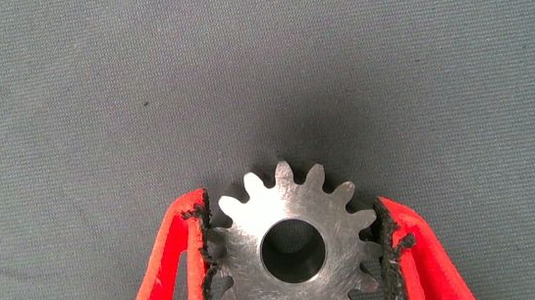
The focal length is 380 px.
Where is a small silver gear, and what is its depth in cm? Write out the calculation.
Location: (292, 287)
Endpoints: (221, 257), (377, 245)
Apparent size = sqrt((377 - 221)**2 + (257 - 245)**2) = 156 px
Actual size ~ 3.4 cm
Depth = focal length * actual size / apparent size = 380 * 3.4 / 156 = 8.3 cm
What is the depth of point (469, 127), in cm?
11.3
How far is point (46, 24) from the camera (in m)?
0.12
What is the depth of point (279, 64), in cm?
11.7
